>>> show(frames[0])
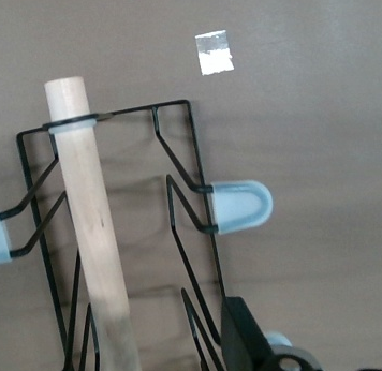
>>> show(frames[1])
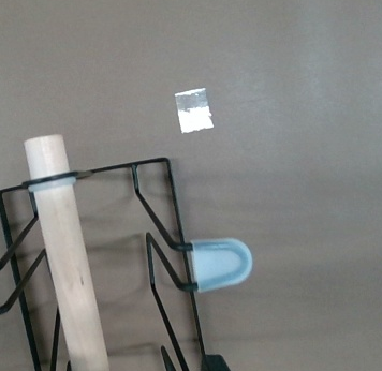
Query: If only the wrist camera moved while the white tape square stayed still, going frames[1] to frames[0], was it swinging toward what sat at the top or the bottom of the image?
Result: The bottom.
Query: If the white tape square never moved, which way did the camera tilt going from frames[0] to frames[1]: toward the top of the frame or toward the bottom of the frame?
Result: Toward the top of the frame.
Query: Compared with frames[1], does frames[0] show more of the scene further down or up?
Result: Down.
